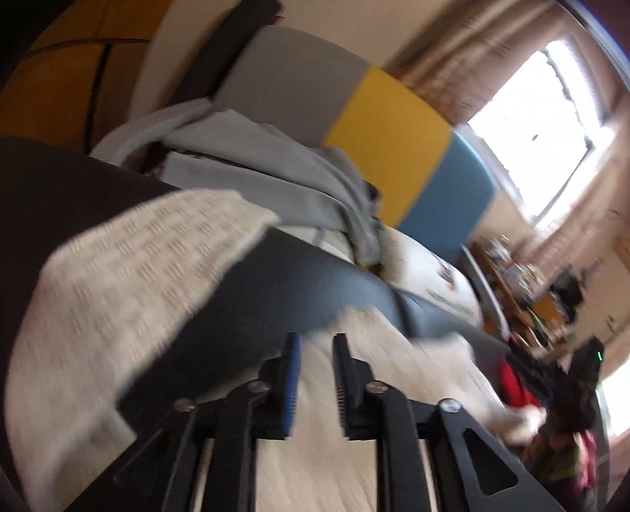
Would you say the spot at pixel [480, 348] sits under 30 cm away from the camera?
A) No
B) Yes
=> A
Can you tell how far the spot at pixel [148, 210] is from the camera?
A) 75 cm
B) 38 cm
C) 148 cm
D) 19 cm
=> D
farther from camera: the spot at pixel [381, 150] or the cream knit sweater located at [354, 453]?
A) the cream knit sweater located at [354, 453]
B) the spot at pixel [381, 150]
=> B
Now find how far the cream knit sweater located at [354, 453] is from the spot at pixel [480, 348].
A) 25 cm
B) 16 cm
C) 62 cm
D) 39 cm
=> D
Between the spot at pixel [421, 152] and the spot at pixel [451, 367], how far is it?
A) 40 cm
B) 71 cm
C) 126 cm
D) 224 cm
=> B
